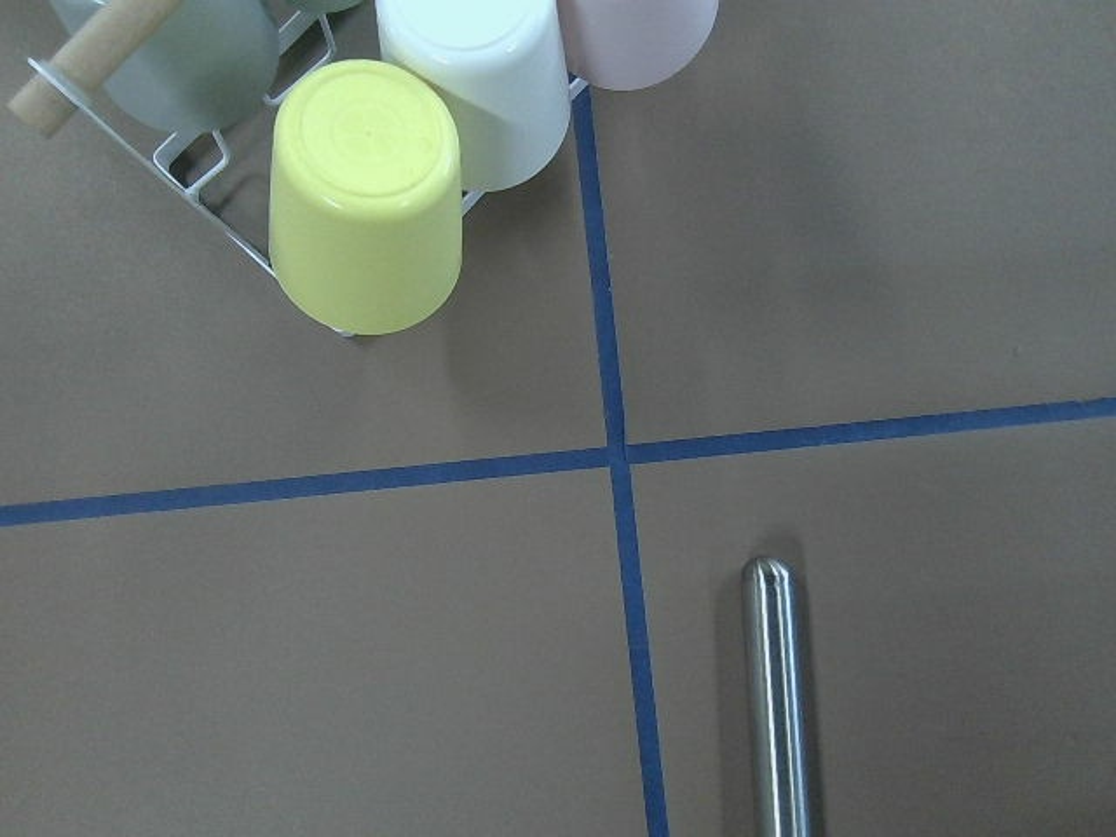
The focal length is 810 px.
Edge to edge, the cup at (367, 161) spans 6.1 centimeters.
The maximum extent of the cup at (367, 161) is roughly 9.7 centimeters.
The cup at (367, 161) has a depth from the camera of 25.1 centimeters.
